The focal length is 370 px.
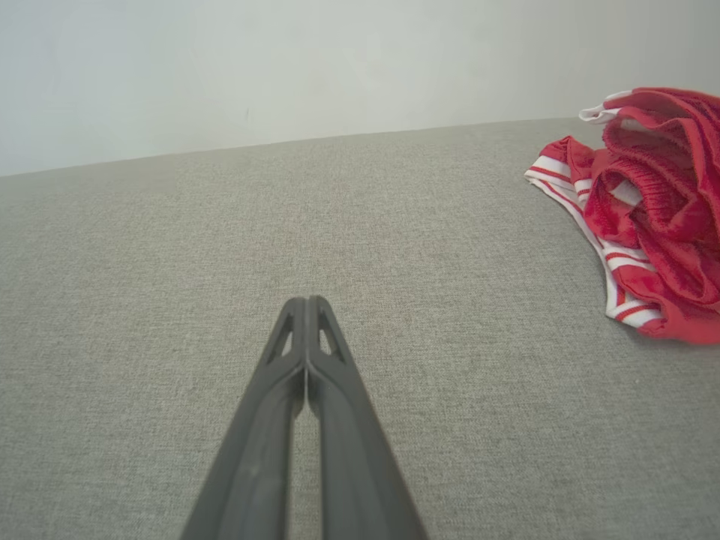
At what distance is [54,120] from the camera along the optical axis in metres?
0.556

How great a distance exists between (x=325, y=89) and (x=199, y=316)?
0.469 m

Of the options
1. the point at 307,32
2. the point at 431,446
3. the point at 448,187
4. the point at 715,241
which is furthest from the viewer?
the point at 307,32

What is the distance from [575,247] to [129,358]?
26.6 centimetres

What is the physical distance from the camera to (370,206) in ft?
0.924

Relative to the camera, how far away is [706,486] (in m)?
0.142

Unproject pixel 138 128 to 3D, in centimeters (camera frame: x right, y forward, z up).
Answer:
(-35.6, 57.5, 22.9)

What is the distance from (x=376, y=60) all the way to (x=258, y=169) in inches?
12.08

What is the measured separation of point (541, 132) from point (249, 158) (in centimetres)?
30.5

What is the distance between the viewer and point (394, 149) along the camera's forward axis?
378 millimetres

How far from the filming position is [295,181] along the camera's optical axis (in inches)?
12.68

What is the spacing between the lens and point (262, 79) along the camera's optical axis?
0.552 meters

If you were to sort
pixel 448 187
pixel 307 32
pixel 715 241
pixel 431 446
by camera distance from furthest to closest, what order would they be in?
pixel 307 32
pixel 448 187
pixel 715 241
pixel 431 446

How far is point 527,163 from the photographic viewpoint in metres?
0.335

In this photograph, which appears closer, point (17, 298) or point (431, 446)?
point (431, 446)

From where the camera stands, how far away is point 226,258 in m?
0.239

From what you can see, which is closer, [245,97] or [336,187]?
[336,187]

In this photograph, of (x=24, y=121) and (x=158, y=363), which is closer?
(x=158, y=363)

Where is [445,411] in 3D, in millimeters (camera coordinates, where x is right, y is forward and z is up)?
(38, 164, -62)

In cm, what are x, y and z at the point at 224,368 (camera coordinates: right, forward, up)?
(-6.8, 17.8, -5.0)

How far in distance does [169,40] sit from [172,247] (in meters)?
0.428

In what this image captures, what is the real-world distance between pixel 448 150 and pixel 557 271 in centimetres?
18.5

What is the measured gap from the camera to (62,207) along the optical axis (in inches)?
12.26
